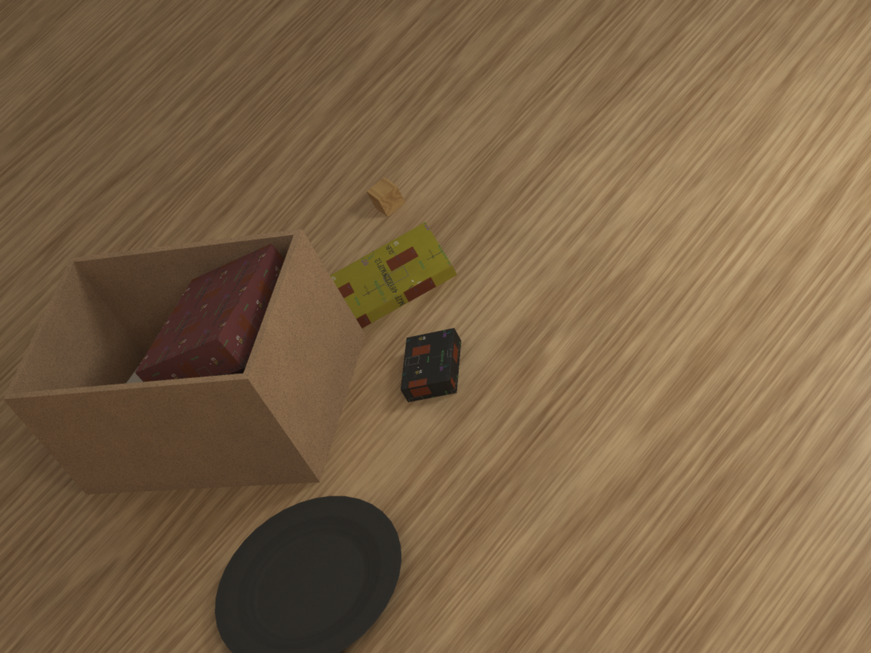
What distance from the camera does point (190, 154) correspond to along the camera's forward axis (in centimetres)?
276.6

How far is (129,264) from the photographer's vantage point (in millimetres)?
2265

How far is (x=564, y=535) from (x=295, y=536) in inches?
14.56

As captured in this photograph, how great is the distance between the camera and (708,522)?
6.094 feet

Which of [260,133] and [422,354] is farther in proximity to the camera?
[260,133]

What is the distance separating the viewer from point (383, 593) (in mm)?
1946

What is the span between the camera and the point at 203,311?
2.117 m

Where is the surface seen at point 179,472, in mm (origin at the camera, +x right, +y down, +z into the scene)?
(-350, 200, 2185)

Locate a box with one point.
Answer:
(431, 365)

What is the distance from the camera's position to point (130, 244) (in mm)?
2654

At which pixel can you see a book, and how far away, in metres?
(393, 275), 2.322 metres

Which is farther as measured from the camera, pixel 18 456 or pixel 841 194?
pixel 18 456

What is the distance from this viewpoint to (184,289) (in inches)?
89.85

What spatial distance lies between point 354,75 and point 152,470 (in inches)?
34.32

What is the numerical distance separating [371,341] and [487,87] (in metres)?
0.537

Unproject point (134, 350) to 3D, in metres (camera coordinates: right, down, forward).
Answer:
(-0.454, 0.036, 2.407)

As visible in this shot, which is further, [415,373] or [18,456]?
[18,456]

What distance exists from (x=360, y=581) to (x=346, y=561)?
1.59 inches

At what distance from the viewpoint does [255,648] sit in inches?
77.34
